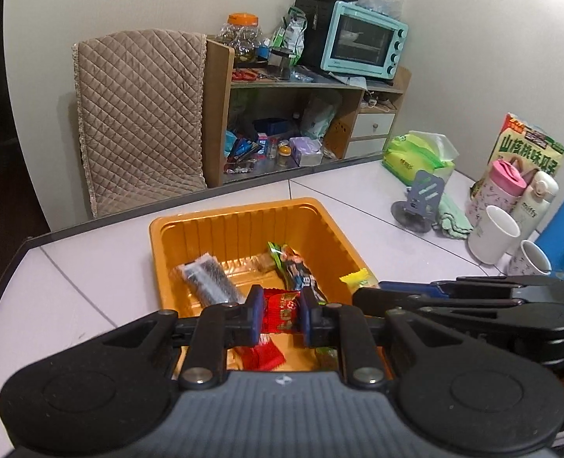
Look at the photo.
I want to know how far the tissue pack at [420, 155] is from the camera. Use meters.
Depth: 0.55 m.

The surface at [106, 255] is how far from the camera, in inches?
It's roughly 13 in from the lens.

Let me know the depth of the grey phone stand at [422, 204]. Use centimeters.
That's 46 cm.

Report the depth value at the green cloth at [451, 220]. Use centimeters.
About 47 cm.

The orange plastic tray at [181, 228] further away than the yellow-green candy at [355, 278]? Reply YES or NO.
YES.

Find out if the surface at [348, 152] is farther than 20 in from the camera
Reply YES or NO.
YES.

